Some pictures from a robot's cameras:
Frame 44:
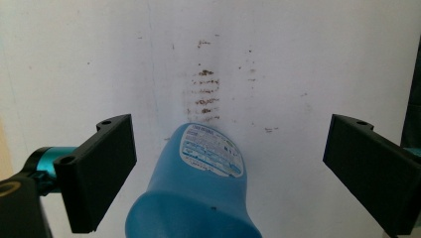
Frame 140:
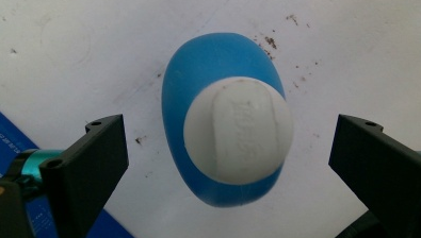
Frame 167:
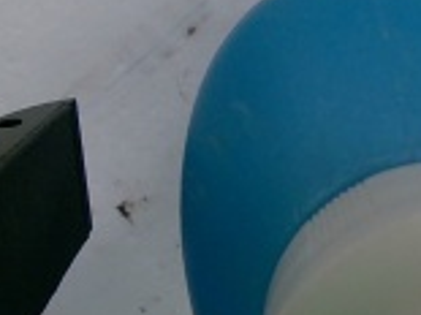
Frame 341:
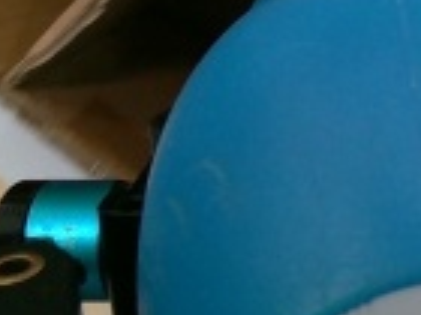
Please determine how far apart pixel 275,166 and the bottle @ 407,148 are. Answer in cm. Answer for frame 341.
1.5 centimeters
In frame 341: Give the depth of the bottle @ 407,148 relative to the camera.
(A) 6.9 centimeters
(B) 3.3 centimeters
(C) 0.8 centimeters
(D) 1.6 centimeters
(A) 6.9 centimeters
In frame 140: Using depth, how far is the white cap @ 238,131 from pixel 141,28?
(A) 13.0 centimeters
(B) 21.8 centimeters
(B) 21.8 centimeters
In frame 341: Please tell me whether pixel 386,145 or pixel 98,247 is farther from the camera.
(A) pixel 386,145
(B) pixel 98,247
(B) pixel 98,247
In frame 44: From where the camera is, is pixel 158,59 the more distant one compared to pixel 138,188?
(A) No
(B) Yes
(A) No
